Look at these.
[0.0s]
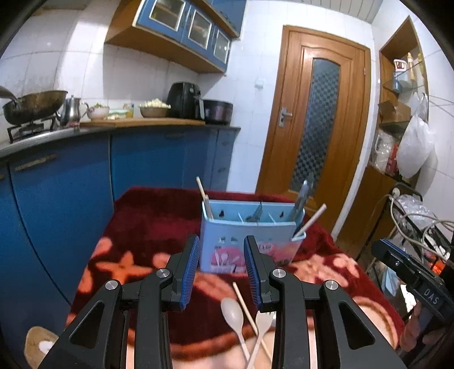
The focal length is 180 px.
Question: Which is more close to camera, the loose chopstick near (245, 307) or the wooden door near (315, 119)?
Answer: The loose chopstick is closest.

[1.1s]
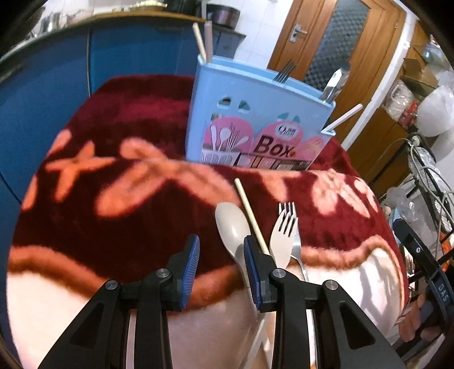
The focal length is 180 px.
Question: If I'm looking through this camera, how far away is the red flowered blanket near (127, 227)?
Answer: The camera is 12.7 centimeters from the red flowered blanket near (127, 227).

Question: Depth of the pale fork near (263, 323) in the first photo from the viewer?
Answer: The pale fork near (263, 323) in the first photo sits about 18.8 centimeters away.

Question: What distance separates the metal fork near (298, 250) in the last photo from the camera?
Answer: 15.3 centimeters.

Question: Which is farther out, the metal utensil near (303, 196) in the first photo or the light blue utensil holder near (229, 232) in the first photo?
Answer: The metal utensil lies farther out.

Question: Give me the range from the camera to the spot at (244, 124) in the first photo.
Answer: The depth is 150.9 centimeters.

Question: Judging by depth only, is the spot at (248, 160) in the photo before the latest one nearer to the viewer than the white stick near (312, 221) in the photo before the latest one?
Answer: no

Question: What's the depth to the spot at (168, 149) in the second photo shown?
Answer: 21.4 centimeters or so.

